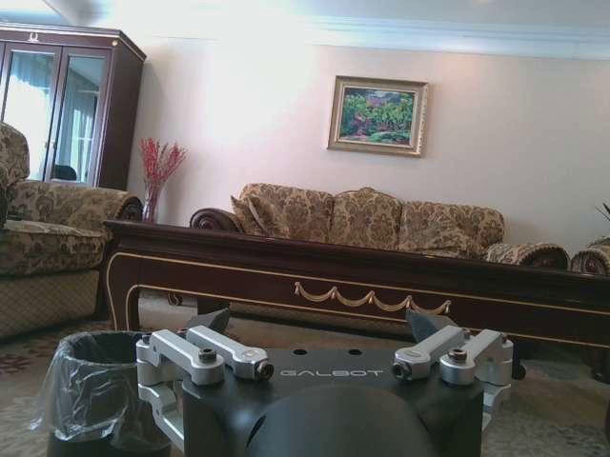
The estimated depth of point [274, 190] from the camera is 2.96 meters.
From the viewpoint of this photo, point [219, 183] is 3.31 meters away.
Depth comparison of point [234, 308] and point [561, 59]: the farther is point [561, 59].
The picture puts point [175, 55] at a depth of 3.43 meters.
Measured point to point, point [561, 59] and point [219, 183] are 3.07 meters apart.
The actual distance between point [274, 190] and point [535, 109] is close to 2.27 meters.
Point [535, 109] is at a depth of 3.06 meters.
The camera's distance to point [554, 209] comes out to 3.00 meters.
